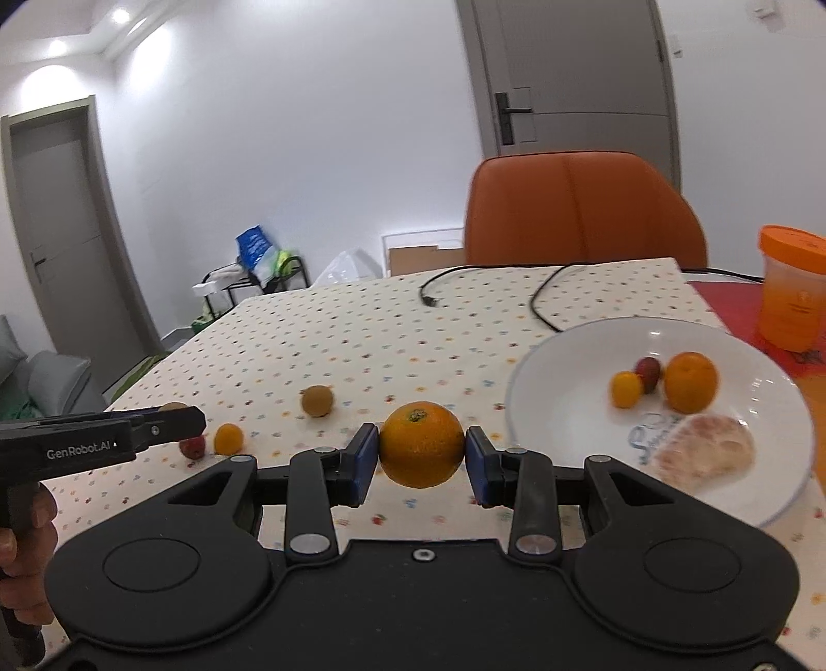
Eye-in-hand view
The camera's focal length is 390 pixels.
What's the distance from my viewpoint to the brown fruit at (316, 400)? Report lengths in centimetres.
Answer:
29.8 cm
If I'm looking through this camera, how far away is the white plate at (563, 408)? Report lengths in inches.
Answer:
9.7 in
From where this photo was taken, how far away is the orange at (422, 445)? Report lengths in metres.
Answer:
0.125 m
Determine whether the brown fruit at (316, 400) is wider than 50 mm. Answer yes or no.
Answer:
no
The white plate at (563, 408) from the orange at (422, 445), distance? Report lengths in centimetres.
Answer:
15.3 cm
